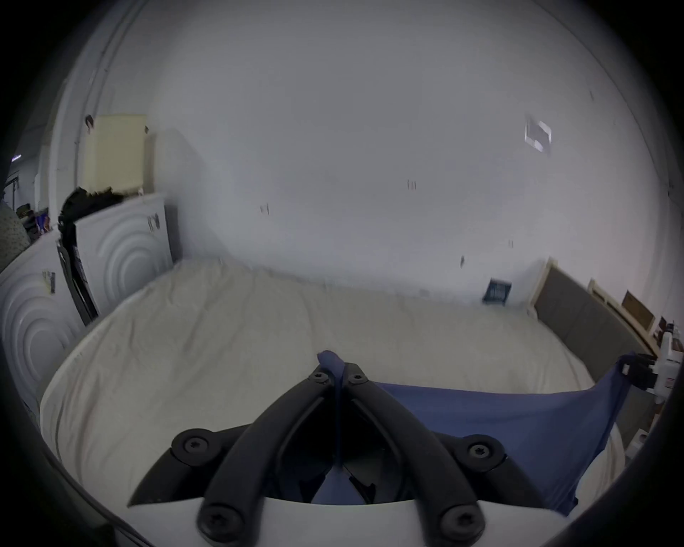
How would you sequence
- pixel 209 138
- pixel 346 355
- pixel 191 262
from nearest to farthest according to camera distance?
1. pixel 346 355
2. pixel 209 138
3. pixel 191 262

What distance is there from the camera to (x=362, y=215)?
0.850m

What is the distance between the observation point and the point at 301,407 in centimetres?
6.7

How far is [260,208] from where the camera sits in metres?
0.849

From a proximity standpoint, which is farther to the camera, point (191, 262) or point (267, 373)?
point (191, 262)

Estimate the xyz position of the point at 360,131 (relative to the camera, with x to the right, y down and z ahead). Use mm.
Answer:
(75, -586, 700)

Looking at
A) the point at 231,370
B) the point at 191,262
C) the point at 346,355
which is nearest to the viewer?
the point at 231,370

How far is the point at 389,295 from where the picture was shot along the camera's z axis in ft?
3.059

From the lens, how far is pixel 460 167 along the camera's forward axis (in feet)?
2.411

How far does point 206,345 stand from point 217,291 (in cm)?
30.1

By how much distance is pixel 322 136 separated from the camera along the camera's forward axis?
71.4cm

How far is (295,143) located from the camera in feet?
2.386

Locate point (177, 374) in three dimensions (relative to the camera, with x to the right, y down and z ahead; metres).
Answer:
(-0.411, 0.251, 0.355)

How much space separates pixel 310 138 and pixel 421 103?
514 mm

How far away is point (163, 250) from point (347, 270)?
999 mm

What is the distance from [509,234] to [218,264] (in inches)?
61.37

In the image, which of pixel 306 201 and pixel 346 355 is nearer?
pixel 346 355

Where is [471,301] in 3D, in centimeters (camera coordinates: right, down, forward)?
(74.2, 15.5, 101.1)

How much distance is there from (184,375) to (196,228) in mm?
827

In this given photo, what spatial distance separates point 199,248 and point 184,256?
0.146 meters

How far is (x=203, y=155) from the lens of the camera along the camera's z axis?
0.736m

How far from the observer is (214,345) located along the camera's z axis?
1.572 ft

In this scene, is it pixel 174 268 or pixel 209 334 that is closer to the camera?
pixel 209 334
